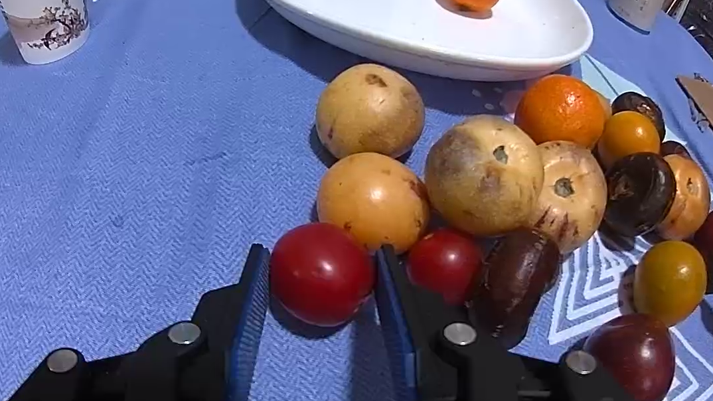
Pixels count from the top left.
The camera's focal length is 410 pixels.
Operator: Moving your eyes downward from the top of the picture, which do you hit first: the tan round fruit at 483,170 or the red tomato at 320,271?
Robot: The tan round fruit.
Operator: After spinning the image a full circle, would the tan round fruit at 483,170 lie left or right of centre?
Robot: Right.
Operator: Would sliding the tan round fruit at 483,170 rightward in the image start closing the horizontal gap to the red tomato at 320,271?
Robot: No.
